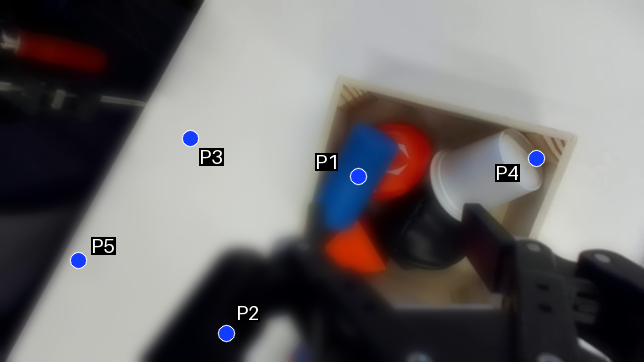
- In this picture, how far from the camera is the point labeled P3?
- 31.7 cm
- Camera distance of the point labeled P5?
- 36.5 cm
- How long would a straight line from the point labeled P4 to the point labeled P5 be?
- 40.5 cm
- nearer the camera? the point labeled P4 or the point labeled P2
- The point labeled P2
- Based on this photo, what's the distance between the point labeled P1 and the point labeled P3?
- 17.6 cm
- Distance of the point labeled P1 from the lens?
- 20.7 cm
